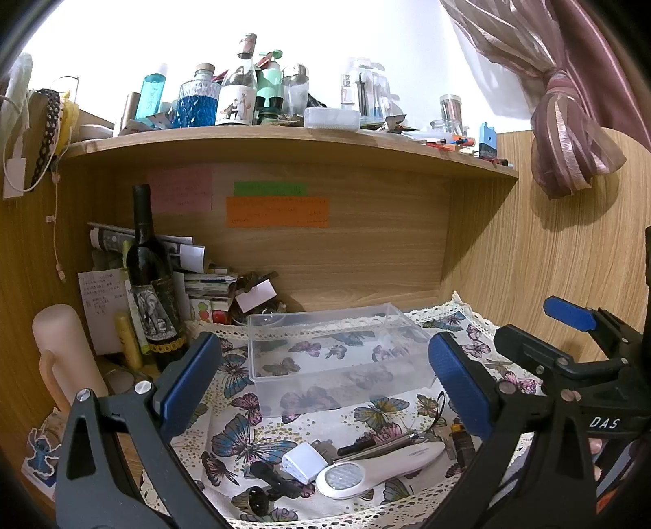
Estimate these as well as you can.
What's the camera depth reading for the spot at pixel (x=322, y=175)? No need to be exact. Answer in a sentence. -> Seen from the camera, the spot at pixel (x=322, y=175) lies at a depth of 19 inches.
how far away is the spot at pixel (x=486, y=297) from the camera in this shot
No need to be exact. Answer in a sentence. -> The scene depth at the spot at pixel (x=486, y=297) is 18 inches.
I need to know if the spot at pixel (x=446, y=321) is closer than 40 inches to the camera. -> Yes
